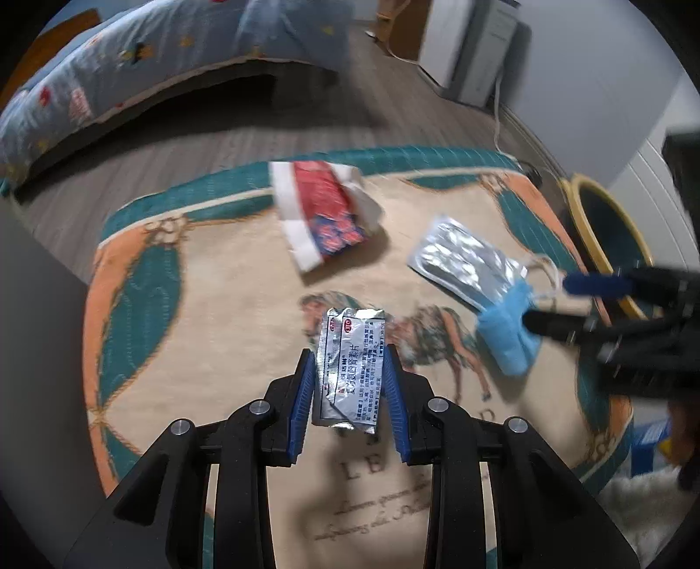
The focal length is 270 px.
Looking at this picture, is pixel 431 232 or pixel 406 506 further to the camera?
pixel 431 232

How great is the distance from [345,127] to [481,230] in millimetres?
625

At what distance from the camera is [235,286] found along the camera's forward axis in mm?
183

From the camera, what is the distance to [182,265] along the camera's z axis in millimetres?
182

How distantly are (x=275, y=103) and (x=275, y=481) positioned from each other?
919mm

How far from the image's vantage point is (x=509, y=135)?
32.49 inches

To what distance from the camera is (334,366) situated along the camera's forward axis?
0.384ft

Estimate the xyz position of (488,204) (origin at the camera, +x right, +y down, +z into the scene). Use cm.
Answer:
(13.9, -8.5, 23.7)

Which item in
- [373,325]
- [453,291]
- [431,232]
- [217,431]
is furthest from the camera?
[431,232]

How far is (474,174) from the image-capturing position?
24.7cm

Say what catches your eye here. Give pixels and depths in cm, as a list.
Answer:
- shared rug [245, 280]: 18.6 cm
- silver printed foil sachet [350, 363]: 11.8 cm

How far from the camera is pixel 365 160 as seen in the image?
234 mm

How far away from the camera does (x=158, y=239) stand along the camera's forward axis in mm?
183

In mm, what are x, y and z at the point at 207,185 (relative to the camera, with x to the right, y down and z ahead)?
(-130, -93, 207)

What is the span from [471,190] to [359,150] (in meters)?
0.119

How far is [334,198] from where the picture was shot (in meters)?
0.198

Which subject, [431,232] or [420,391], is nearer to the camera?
[420,391]

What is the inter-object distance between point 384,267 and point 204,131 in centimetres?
79.3
